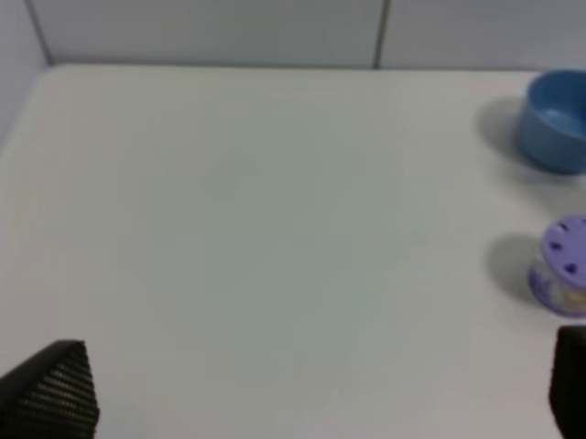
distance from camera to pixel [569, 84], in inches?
23.7in, roughly.

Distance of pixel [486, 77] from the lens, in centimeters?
68.5cm from the camera.

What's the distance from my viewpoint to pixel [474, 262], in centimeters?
47.8cm.

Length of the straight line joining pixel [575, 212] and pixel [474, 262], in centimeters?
The distance is about 12.5cm.

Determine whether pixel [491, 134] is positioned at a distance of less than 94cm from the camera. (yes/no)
Yes

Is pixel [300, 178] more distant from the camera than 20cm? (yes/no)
Yes

